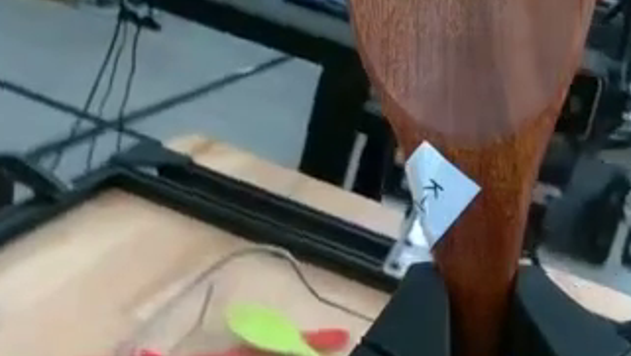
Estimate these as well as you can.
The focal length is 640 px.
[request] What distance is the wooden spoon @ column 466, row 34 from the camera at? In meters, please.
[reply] about 0.10 m
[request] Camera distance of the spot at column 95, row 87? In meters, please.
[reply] about 3.24 m
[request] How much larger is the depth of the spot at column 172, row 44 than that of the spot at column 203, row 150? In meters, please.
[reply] about 3.30 m
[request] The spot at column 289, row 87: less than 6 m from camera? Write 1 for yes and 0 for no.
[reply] 1
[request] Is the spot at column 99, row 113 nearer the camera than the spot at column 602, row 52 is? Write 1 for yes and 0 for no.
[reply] 0
